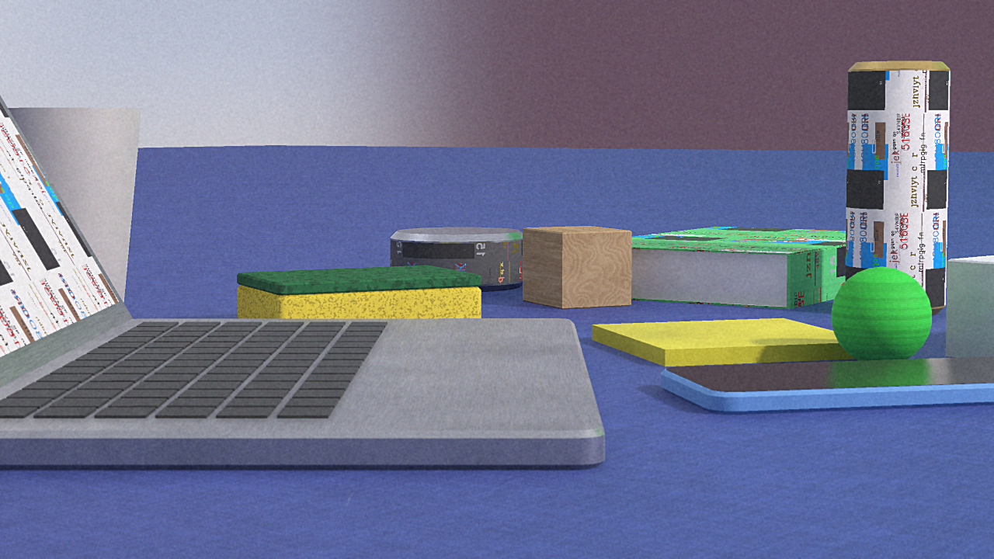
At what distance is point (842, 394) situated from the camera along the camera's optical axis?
0.656m

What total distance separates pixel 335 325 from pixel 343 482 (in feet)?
0.951

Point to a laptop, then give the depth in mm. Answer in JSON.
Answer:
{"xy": [260, 373], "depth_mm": 666}

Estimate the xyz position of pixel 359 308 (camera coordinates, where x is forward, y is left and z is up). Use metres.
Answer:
(0.903, 0.068, -0.014)

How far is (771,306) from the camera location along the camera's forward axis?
101.3cm

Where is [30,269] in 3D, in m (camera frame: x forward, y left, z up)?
(0.745, 0.189, 0.004)

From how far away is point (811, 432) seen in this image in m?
0.613

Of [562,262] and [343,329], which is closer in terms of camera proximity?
[343,329]

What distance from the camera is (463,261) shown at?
110.2 cm

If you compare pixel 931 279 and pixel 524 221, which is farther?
pixel 524 221

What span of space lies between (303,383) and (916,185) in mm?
435

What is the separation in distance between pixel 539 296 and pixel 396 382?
391 millimetres

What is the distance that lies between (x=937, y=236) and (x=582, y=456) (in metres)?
0.473

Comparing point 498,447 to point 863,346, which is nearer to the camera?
point 498,447

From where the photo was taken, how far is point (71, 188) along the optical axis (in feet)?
3.032

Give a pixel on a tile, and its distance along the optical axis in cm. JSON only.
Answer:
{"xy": [722, 341], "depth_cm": 80.1}

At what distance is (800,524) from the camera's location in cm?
47.5

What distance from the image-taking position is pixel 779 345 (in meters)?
0.789

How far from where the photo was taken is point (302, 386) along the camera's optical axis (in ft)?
2.076
